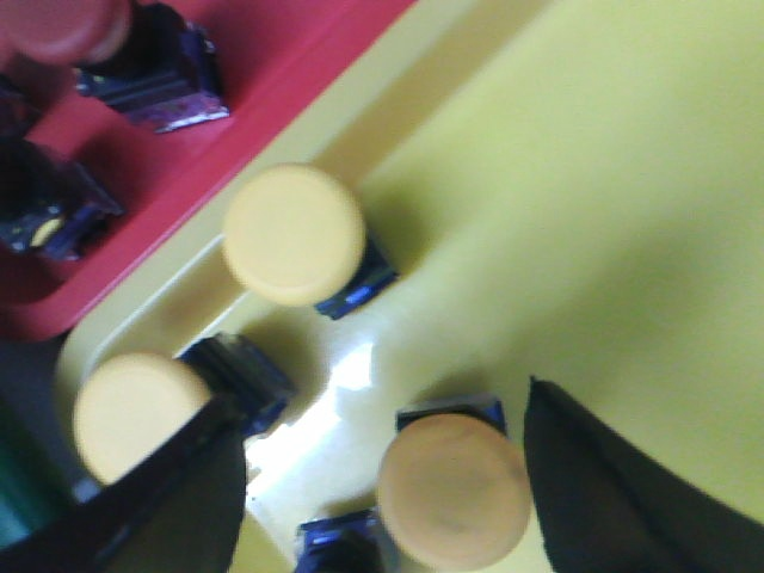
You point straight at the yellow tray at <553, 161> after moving 63 millimetres right and 34 millimetres up.
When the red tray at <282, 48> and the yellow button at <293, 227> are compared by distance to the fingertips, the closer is the yellow button.
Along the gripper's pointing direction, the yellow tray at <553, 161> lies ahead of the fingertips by 118 millimetres.
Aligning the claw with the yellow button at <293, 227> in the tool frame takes 24 millimetres left and 29 millimetres up.
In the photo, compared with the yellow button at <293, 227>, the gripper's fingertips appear lower.
